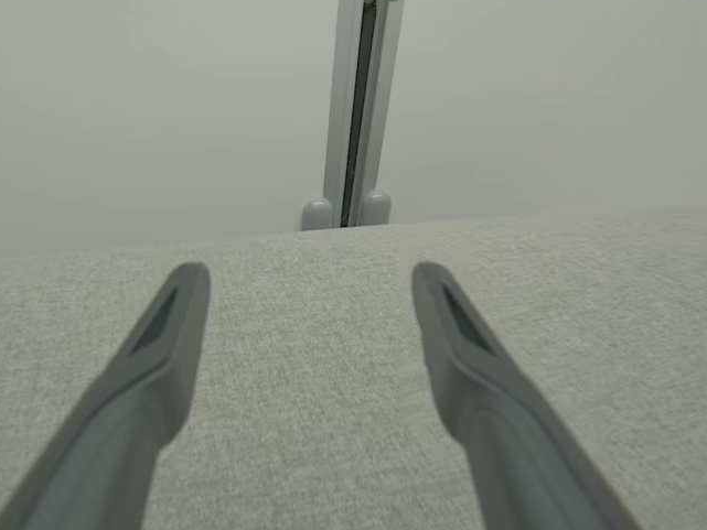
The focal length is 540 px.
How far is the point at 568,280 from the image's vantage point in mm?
286

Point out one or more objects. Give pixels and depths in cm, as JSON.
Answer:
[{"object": "grey wall post", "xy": [361, 80], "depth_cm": 63.3}]

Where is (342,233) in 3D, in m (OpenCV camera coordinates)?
(-0.007, -0.020, 0.330)

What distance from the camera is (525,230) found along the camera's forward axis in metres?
0.352

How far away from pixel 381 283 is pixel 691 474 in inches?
5.72

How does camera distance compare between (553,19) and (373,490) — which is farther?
(553,19)

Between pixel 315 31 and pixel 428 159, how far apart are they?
230 mm

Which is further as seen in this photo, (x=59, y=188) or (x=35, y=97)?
(x=59, y=188)

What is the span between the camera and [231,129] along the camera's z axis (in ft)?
1.903

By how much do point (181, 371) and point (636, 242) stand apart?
1.103 ft

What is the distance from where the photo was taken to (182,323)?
84mm

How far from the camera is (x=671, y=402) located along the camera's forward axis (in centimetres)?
20.6

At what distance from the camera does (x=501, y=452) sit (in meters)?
0.072

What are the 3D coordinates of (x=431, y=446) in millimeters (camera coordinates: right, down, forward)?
(25, 58, 177)

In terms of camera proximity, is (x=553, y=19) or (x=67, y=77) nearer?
(x=67, y=77)

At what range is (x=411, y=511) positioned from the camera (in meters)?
0.155

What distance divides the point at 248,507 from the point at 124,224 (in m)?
0.502

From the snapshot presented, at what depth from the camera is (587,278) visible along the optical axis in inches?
11.41
